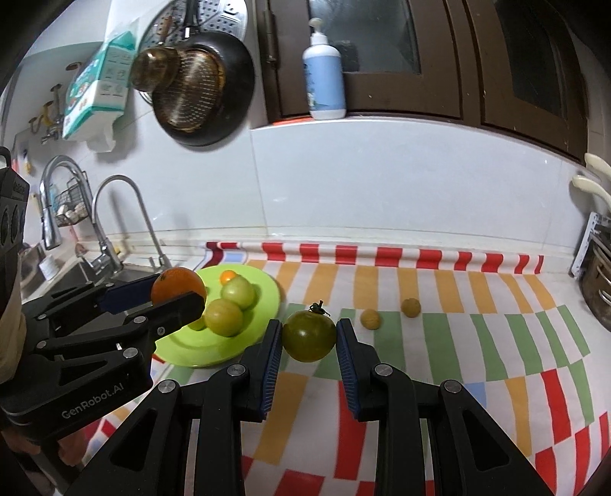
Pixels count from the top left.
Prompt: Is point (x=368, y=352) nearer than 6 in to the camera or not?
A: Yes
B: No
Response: A

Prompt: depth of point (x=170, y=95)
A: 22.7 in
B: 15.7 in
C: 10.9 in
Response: C

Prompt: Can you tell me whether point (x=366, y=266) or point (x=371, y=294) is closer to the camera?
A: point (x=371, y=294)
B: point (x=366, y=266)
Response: A

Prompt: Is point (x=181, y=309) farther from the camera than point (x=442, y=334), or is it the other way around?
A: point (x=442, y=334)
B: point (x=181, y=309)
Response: A

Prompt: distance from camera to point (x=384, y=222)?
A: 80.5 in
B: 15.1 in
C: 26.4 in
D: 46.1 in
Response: B

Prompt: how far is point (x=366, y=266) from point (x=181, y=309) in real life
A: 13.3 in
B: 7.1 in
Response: A

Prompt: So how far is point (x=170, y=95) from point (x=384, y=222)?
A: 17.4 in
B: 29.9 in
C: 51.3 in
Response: A

